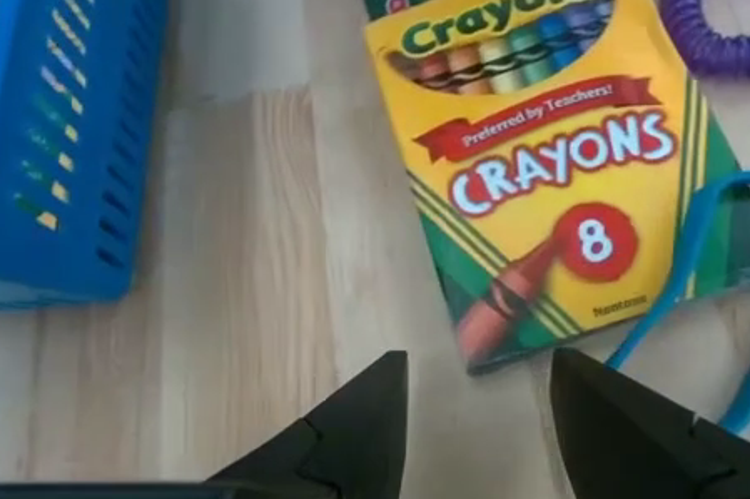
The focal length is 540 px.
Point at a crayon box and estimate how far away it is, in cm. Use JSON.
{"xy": [560, 137], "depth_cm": 12.5}
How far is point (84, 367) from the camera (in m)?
0.135
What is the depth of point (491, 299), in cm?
11.7
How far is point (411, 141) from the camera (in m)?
0.132
